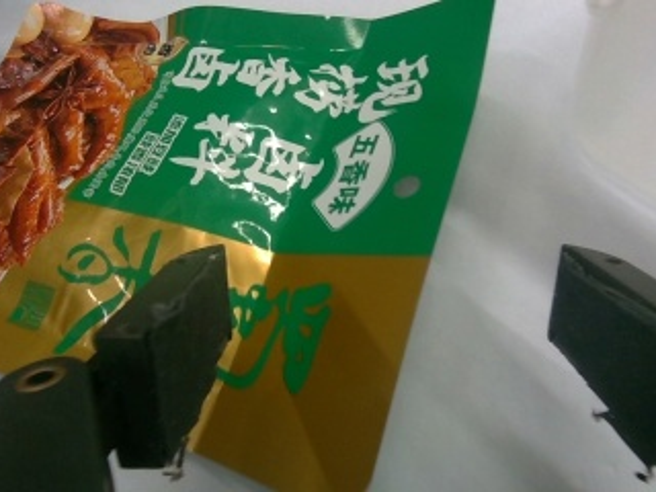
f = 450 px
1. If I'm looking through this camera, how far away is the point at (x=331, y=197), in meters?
0.140 meters
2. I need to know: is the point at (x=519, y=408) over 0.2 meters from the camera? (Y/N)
N
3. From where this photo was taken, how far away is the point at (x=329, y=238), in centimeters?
13.1 centimeters
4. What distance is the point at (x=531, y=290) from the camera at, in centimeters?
13.0 centimeters
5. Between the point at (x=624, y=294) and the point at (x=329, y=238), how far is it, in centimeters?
7.8 centimeters
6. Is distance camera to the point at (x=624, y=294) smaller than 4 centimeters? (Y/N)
N
